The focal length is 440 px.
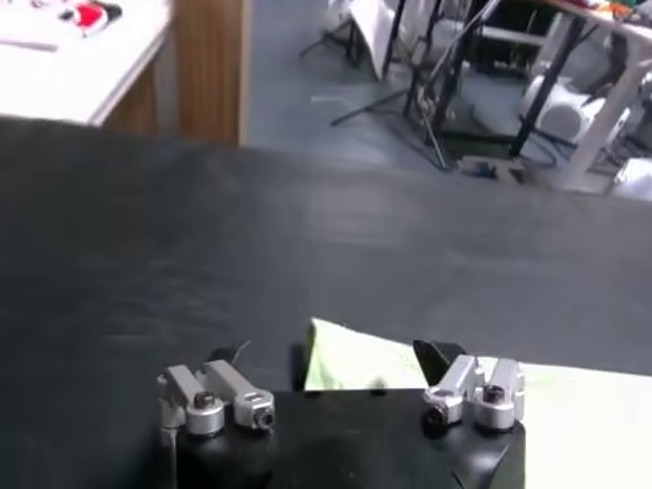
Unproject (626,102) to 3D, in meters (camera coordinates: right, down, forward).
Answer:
(1.020, -0.480, 1.490)

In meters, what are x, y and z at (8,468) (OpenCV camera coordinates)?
(-0.131, 0.092, 0.175)

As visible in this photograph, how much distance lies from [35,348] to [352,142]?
6.664ft

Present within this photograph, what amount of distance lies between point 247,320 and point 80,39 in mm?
468

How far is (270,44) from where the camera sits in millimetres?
3064

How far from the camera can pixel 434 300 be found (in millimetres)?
296

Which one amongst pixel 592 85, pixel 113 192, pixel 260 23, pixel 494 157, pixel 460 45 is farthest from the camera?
pixel 260 23

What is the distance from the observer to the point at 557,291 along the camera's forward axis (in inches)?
12.87

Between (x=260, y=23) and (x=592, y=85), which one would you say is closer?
(x=592, y=85)

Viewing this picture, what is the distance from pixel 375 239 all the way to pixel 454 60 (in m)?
1.916

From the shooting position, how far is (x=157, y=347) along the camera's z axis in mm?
230

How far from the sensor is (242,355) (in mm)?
236

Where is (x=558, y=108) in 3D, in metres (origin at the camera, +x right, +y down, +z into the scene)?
(1.312, -0.767, 2.473)

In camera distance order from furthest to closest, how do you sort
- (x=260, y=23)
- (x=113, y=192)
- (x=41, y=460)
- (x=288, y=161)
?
(x=260, y=23) > (x=288, y=161) > (x=113, y=192) > (x=41, y=460)

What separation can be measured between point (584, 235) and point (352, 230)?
0.714 feet

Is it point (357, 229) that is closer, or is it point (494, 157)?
point (357, 229)

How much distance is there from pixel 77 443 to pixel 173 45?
846mm

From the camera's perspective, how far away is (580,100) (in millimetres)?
2418

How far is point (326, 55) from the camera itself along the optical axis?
3.092 metres

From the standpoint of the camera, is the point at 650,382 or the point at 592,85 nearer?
the point at 650,382

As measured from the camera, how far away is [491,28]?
11.329 feet

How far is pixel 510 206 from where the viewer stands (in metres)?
0.404

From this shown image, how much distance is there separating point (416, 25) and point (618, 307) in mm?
3099
